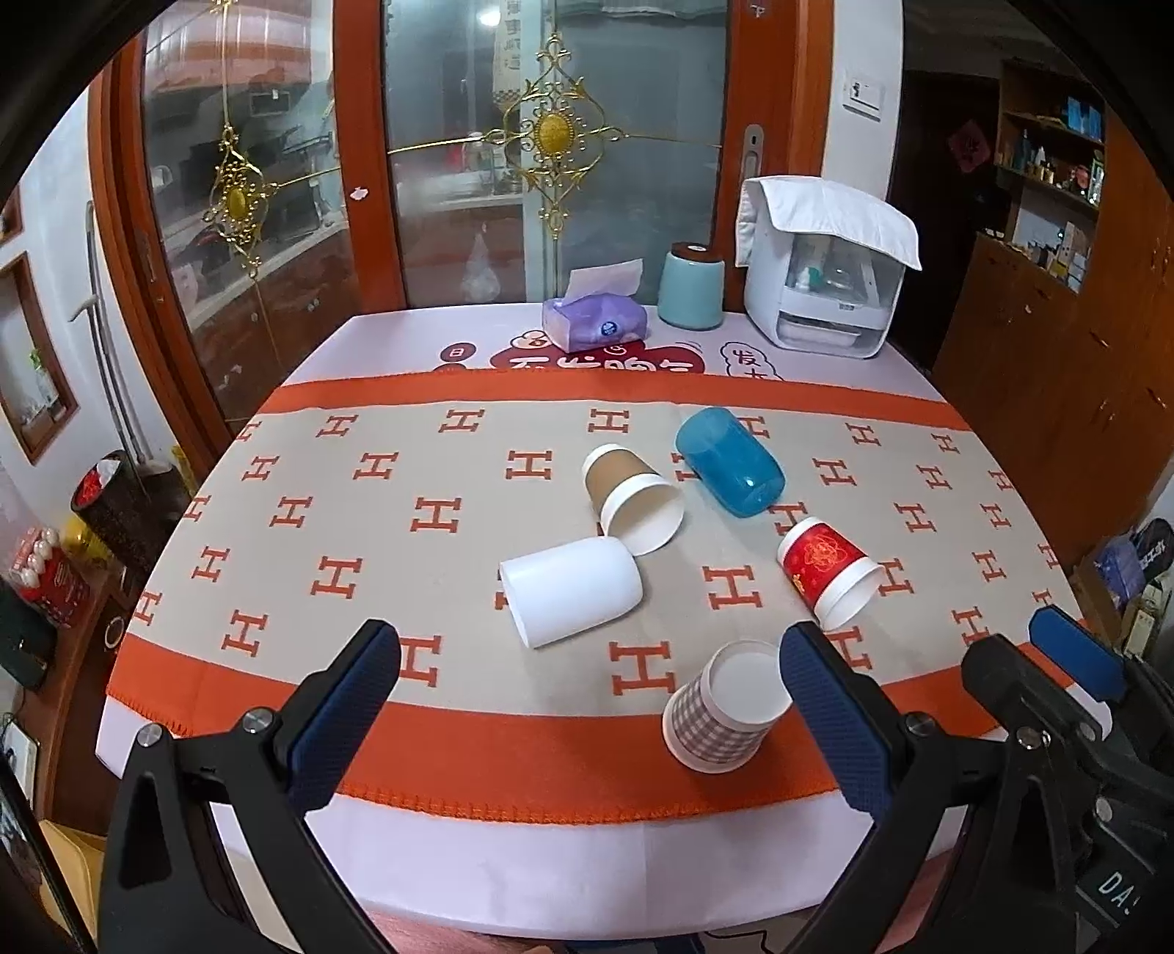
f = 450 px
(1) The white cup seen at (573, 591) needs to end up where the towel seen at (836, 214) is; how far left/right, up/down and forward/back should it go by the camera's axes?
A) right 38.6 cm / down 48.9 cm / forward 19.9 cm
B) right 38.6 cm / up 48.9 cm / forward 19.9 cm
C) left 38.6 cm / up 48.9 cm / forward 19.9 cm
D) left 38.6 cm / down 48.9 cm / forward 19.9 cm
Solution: B
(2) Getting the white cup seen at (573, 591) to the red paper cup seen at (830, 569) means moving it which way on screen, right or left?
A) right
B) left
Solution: A
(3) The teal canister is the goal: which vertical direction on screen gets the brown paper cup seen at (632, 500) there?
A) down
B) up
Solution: B
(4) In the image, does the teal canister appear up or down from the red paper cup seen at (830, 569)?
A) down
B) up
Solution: B
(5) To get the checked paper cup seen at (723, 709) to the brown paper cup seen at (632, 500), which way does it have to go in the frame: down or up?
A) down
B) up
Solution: B
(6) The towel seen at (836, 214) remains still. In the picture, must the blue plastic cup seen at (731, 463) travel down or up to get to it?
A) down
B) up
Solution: B
